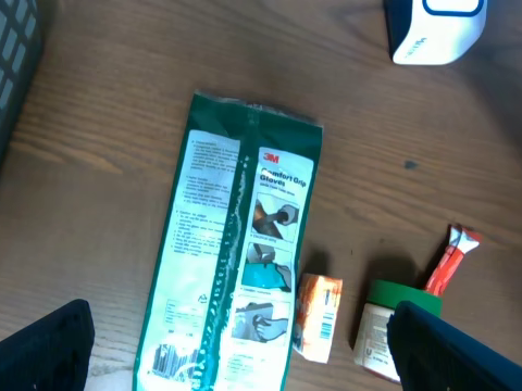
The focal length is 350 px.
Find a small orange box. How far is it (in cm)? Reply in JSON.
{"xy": [319, 288], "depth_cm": 32.2}
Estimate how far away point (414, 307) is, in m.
0.086
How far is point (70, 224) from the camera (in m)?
0.352
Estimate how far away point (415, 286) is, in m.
0.389
